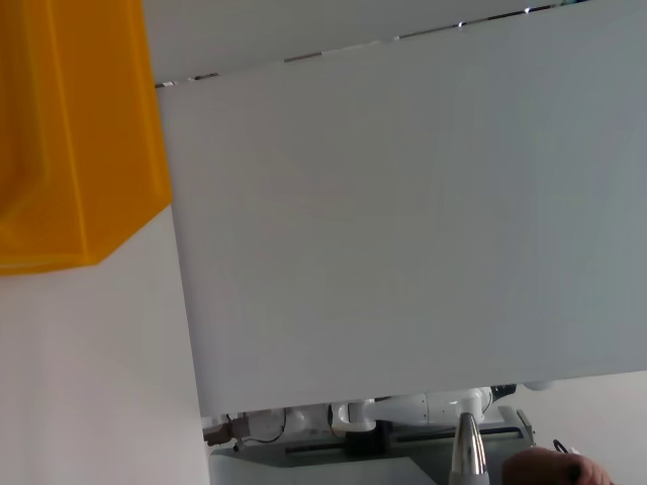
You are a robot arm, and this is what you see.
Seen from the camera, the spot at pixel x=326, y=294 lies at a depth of seven hundred four millimetres.
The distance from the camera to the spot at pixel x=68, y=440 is four hundred fifty-eight millimetres.
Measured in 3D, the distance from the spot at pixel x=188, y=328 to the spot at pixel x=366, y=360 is two hundred eight millimetres.
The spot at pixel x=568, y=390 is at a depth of two thousand one hundred forty millimetres.
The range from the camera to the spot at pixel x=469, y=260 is six hundred seventy-six millimetres.
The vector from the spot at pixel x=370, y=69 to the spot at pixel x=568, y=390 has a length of one thousand eight hundred millimetres.
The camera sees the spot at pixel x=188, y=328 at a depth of seven hundred fifteen millimetres.
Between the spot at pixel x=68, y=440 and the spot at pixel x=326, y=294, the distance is three hundred twenty-five millimetres.
